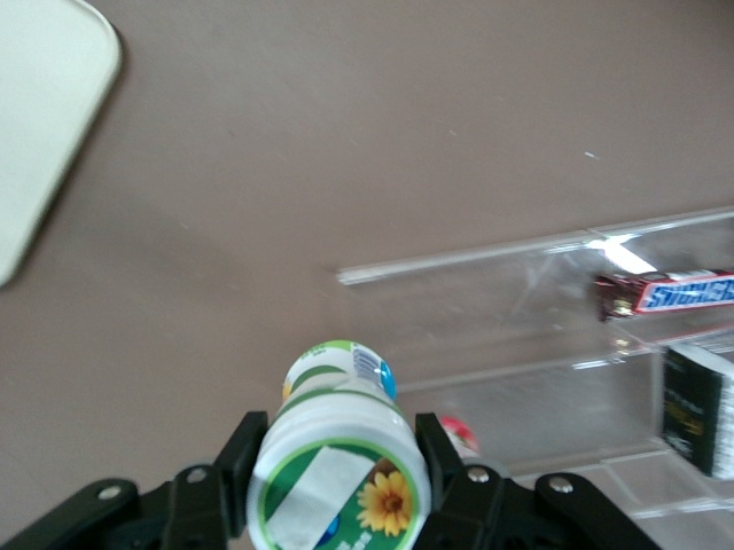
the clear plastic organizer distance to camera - 16.3 in
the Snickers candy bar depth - 14.4 in
